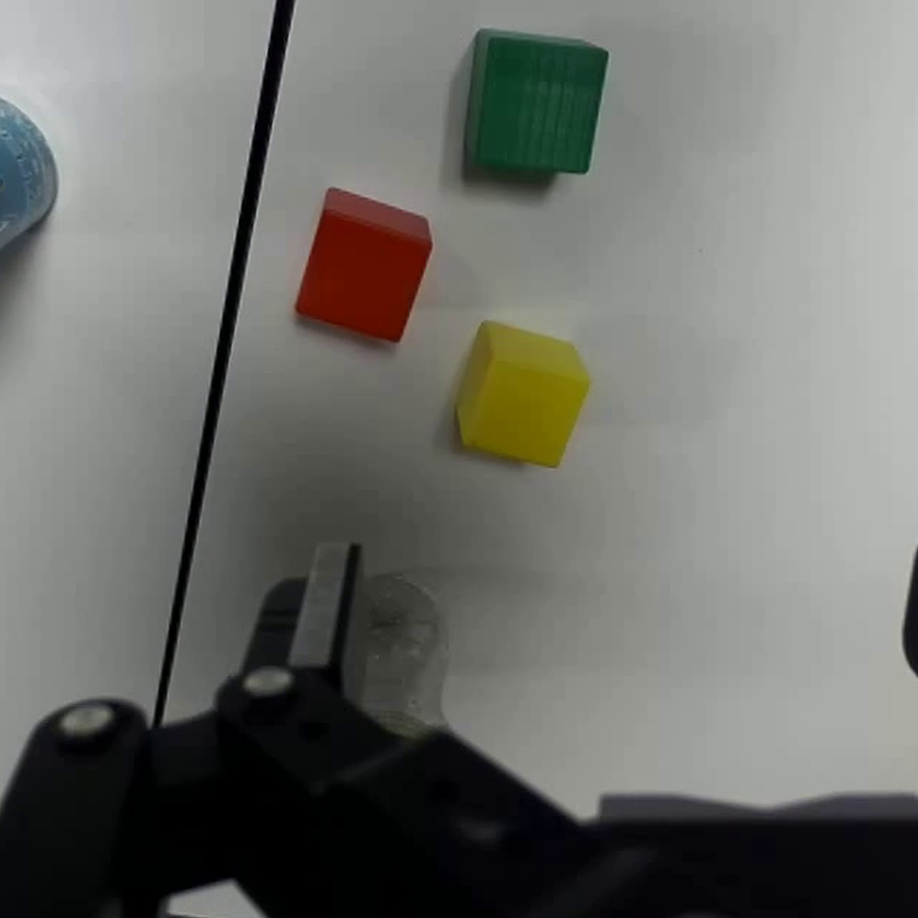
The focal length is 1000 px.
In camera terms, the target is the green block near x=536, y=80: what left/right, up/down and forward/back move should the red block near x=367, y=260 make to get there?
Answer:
Right: 0.07m, up: 0.07m and back: 0.03m.
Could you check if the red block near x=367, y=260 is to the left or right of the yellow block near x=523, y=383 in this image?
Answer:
Left.
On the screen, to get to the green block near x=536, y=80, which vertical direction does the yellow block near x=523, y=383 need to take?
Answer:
Up.
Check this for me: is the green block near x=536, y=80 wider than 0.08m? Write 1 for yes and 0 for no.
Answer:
0
